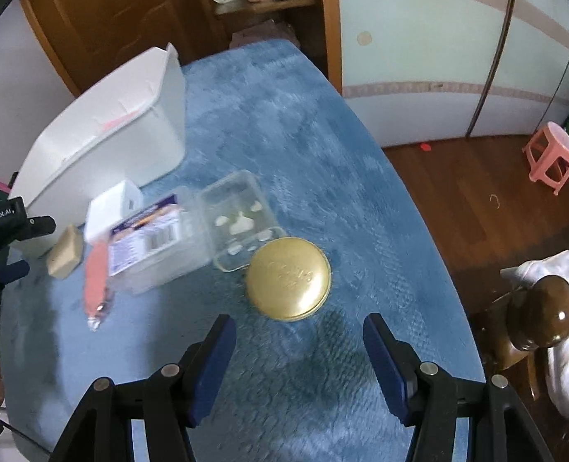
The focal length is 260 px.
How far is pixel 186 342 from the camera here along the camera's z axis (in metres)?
0.155

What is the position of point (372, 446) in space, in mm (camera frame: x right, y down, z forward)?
(50, 126, 104)

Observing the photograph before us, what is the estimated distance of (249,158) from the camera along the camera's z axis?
224 millimetres

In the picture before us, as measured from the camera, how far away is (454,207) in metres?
0.866

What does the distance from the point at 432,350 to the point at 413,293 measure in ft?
0.127

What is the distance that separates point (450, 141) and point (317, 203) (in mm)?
1244

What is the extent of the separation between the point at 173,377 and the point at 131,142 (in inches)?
7.76

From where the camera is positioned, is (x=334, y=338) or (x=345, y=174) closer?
(x=334, y=338)

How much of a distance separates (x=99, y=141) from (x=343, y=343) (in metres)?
0.241

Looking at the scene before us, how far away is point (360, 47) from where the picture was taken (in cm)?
61.6

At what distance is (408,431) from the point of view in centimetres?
10.3

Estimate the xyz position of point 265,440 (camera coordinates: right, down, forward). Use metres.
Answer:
(-0.014, 0.126, 0.117)

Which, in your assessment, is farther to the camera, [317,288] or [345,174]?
[345,174]

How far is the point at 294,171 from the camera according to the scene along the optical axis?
0.207 metres

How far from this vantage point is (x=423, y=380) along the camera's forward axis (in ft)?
0.193

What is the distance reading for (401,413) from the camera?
0.054 m

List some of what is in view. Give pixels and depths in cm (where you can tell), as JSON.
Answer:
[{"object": "carved bedpost", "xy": [545, 311]}, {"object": "pink stool", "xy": [553, 154]}, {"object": "clear labelled box", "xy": [152, 241]}, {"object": "round gold tin", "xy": [288, 278], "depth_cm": 14.6}]

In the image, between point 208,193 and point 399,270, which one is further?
point 208,193
